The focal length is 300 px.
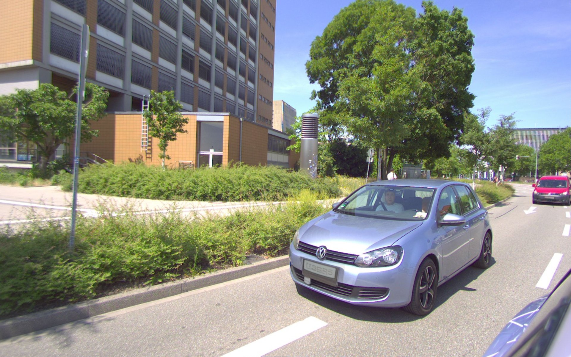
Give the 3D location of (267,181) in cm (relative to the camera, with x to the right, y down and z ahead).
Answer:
(-65, 27, 1351)

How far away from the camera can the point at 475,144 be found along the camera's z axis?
56.0 ft

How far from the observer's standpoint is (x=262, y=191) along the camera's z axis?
13.2m

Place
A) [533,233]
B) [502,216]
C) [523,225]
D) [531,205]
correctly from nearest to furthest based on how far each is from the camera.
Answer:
1. [533,233]
2. [523,225]
3. [502,216]
4. [531,205]

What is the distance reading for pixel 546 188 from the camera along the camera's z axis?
18419mm

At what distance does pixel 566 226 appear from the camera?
9.67 meters

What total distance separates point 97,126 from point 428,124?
27.5m

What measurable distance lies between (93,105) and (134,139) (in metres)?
4.60

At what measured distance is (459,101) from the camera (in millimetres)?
26418

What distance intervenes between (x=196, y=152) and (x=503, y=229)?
59.2ft

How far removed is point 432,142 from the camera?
29962mm

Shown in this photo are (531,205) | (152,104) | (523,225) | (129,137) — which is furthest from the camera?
(129,137)

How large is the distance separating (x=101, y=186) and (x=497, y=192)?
23306mm

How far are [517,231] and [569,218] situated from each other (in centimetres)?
544

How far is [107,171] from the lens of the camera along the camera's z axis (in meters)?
14.3

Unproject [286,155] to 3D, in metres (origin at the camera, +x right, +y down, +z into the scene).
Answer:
(0.48, -1.97, 31.16)

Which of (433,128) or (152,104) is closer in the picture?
(152,104)

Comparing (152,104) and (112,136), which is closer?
(152,104)

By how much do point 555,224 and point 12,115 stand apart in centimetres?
2690

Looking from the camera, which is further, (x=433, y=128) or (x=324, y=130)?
(x=433, y=128)

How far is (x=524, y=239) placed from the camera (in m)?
7.38

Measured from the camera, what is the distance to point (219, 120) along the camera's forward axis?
20584 millimetres

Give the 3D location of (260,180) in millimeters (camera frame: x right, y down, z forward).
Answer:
(-939, 224, 13319)
